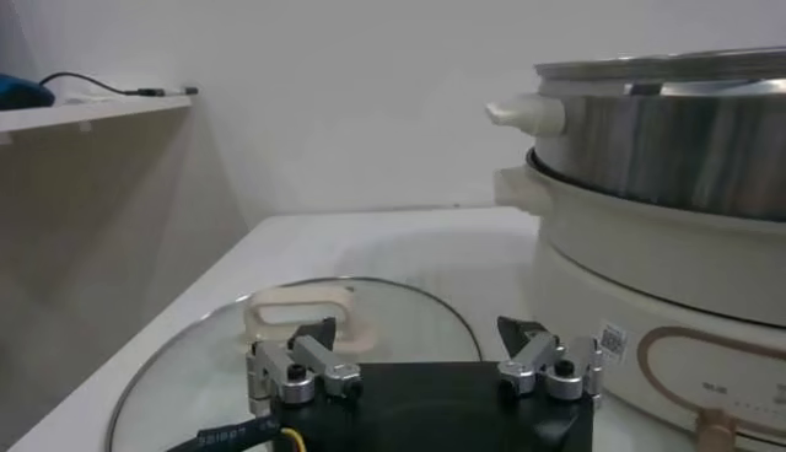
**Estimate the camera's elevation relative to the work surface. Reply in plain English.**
The camera is 22.4 cm above the work surface.

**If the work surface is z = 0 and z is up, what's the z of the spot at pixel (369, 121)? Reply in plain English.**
Measured up from the work surface, the spot at pixel (369, 121) is at 14.9 cm.

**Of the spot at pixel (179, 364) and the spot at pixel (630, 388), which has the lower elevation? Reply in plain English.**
The one that's lower is the spot at pixel (179, 364).

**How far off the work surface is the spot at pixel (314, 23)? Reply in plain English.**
Relative to the work surface, the height of the spot at pixel (314, 23) is 29.8 cm.

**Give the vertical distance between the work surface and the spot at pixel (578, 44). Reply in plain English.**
Relative to the work surface, the height of the spot at pixel (578, 44) is 23.7 cm.

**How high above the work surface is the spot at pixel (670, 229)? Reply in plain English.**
The spot at pixel (670, 229) is 13.6 cm above the work surface.

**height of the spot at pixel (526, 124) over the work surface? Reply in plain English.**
The spot at pixel (526, 124) is 18.3 cm above the work surface.

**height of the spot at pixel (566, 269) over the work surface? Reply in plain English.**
The spot at pixel (566, 269) is 8.4 cm above the work surface.

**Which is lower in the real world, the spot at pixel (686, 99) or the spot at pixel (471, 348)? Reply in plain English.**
The one that's lower is the spot at pixel (471, 348).

